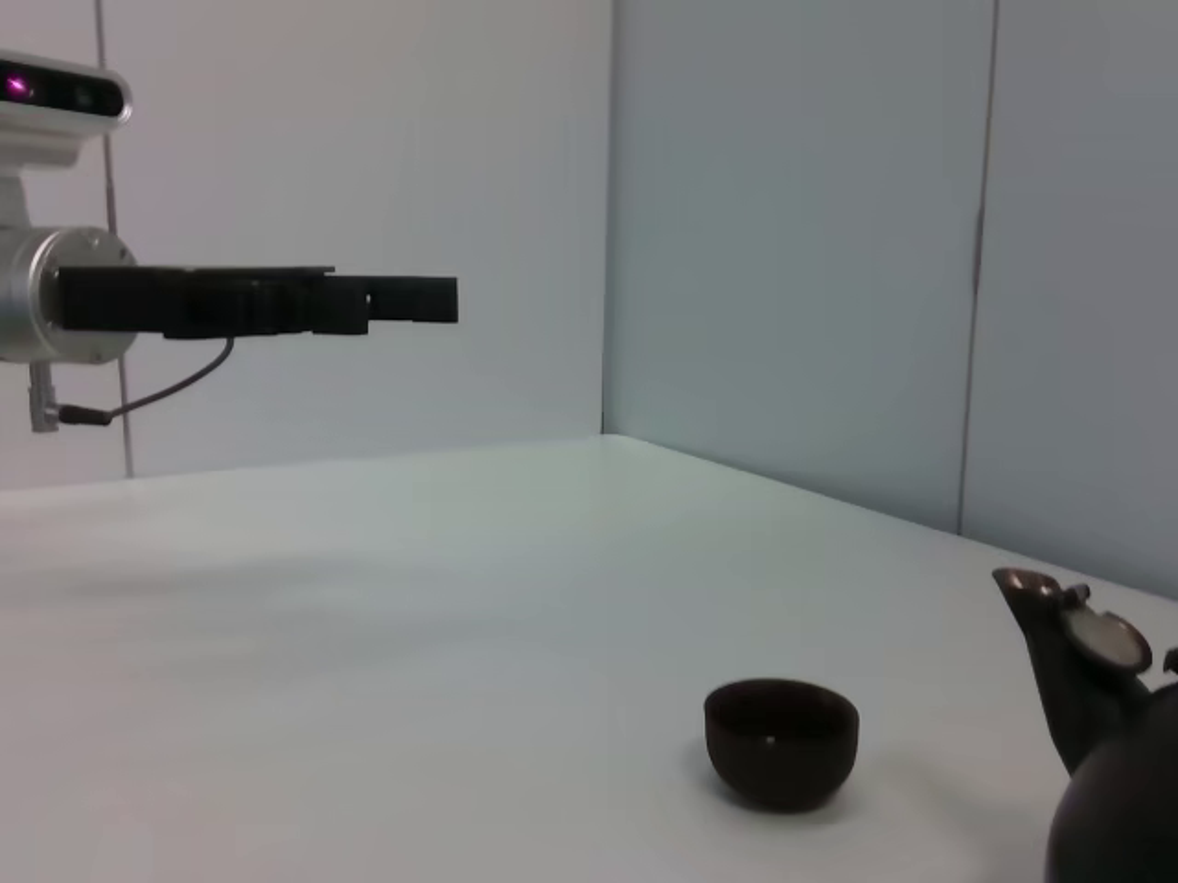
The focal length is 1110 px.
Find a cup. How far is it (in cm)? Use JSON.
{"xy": [779, 740], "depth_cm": 35.6}
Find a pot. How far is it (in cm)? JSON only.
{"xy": [1105, 736], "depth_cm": 29.4}
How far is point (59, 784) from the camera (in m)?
0.37
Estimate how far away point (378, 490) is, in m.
0.79
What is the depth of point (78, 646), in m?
0.49
